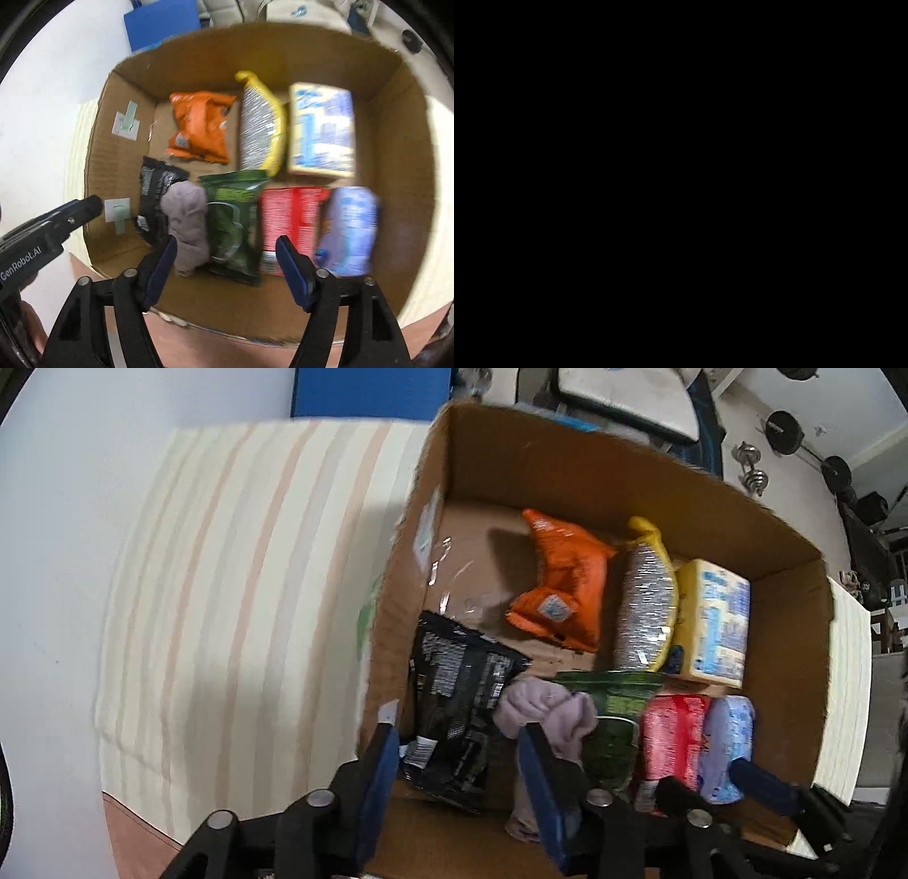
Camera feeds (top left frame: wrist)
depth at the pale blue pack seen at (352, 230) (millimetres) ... 125
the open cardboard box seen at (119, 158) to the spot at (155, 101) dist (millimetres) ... 101
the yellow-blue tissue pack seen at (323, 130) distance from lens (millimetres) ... 124
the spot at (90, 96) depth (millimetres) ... 352
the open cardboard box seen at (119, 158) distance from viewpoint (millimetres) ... 178
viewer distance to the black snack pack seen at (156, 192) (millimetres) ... 194
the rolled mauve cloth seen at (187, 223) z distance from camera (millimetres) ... 165
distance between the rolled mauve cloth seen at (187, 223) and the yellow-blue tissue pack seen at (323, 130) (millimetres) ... 151
